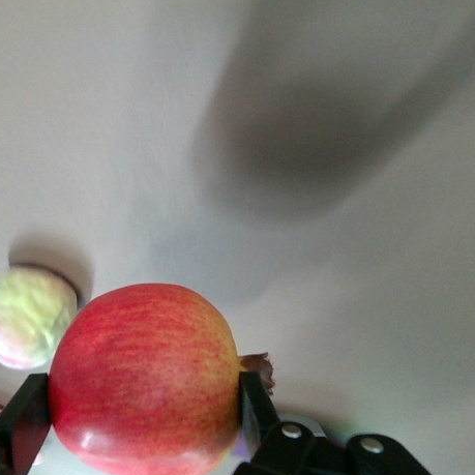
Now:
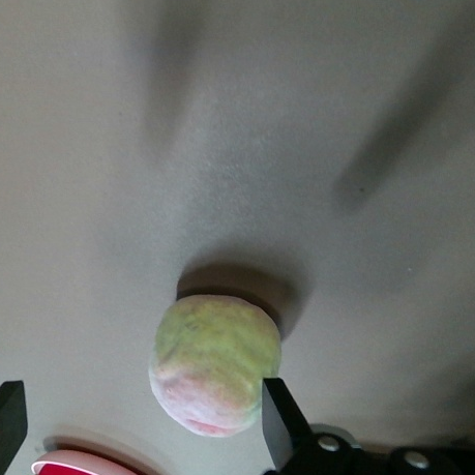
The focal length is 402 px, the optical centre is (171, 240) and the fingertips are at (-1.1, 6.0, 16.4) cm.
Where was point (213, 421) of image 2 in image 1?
[9, 355]
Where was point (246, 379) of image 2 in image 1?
[31, 326]
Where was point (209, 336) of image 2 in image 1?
[11, 296]
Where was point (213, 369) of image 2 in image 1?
[8, 318]
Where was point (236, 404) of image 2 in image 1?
[21, 342]
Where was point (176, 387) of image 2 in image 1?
out of view
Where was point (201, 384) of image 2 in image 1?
out of view
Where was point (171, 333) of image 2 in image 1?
out of view
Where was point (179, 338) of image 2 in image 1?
out of view
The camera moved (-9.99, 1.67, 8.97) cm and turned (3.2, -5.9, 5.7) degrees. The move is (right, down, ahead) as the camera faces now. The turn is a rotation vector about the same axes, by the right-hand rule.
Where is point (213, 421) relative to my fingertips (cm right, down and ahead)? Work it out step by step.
Same point in image 1: (9, 355)
Lens distortion: small
With the camera's turn undone = (9, 355) rotated by (-3.2, 5.9, -5.7) degrees = (66, 389)
Parallax in x = 66 - 213 = -147 px
Pixels from centre = 66 - 171 = -105 px
Depth = (focal length · move right - pixels from centre · move ahead) / parallax = (402 · (-9.99) - (-105) · 8.97) / (-147) = (-4015.98 - (-941.85)) / (-147) = -3074.13 / (-147) = 20.9 cm
Right of the camera = (x - centre x) · depth / focal length = (213 - 171) · 20.9 / 402 = 2.2 cm
Down from the camera = (y - centre y) · depth / focal length = (421 - 240) · 20.9 / 402 = 9.4 cm
From the fingertips = (right, down, depth) - fingertips = (2.2, 9.4, 20.9) - (-1.1, 6.0, 16.4) = (3.3, 3.4, 4.5) cm
Between the fingers? no
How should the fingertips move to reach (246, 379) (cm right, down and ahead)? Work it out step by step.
Same point in image 1: (31, 326)
Lens distortion: small
With the camera's turn undone = (31, 326) rotated by (-3.2, 5.9, -5.7) degrees = (84, 358)
Parallax in x = 84 - 246 = -162 px
Pixels from centre = 84 - 171 = -87 px
Depth = (focal length · move right - pixels from centre · move ahead) / parallax = (402 · (-9.99) - (-87) · 8.97) / (-162) = (-4015.98 - (-780.39)) / (-162) = -3235.59 / (-162) = 20.0 cm
Right of the camera = (x - centre x) · depth / focal length = (246 - 171) · 20.0 / 402 = 3.7 cm
Down from the camera = (y - centre y) · depth / focal length = (379 - 240) · 20.0 / 402 = 6.9 cm
From the fingertips = (right, down, depth) - fingertips = (3.7, 6.9, 20.0) - (-1.1, 6.0, 16.4) = (4.8, 0.9, 3.6) cm
Between the fingers? no
